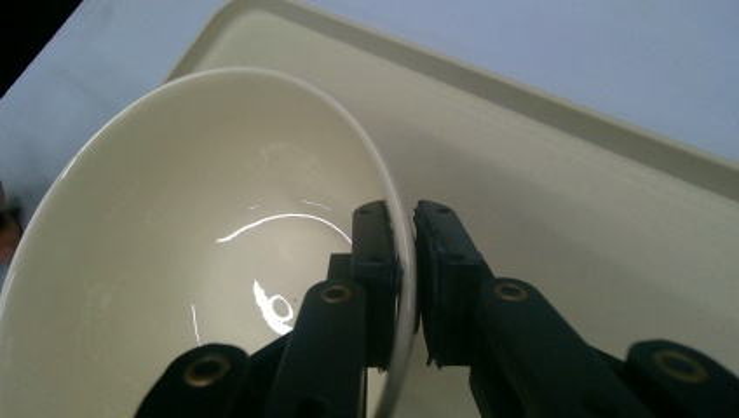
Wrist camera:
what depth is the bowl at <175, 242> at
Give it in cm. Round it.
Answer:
roughly 15 cm
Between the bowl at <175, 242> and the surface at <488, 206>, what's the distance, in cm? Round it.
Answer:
roughly 13 cm
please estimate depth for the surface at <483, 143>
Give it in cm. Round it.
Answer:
roughly 18 cm
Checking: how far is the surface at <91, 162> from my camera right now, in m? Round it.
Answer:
roughly 0.12 m
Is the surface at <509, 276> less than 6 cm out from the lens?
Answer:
no
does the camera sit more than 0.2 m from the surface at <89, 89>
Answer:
yes
